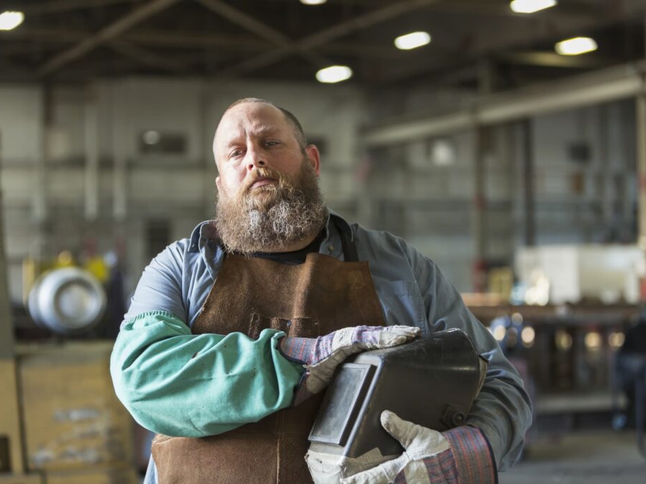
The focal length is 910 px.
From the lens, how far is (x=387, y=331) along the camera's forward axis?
1694mm

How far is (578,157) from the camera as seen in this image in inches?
902

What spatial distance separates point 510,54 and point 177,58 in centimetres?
699

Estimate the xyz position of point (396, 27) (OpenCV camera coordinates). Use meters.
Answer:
(1.35, -3.97, 16.85)

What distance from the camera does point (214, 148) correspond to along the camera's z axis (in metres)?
2.20

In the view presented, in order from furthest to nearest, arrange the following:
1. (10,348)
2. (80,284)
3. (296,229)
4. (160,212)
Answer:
(160,212)
(80,284)
(10,348)
(296,229)

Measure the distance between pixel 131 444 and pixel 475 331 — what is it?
11.1ft

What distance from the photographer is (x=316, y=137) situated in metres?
21.7

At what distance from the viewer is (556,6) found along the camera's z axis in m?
14.2

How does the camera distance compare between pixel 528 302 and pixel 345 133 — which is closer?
pixel 528 302

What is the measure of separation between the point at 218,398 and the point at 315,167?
0.79 meters

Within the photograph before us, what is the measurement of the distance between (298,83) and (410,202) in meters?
3.91

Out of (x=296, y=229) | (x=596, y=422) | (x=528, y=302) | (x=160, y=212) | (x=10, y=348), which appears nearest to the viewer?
(x=296, y=229)

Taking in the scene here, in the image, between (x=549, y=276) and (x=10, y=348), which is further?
(x=549, y=276)

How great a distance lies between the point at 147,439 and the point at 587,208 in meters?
18.0

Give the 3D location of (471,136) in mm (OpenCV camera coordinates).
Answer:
(3681, -2612, 22584)

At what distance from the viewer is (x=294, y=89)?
850 inches

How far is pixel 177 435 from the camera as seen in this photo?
1774 mm

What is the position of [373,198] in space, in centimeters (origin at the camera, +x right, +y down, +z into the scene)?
(120, -103, 2169)

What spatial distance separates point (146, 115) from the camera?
20931 millimetres

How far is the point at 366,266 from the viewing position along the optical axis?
6.80 feet

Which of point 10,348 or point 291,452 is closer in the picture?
point 291,452

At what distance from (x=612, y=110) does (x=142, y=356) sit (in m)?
22.4
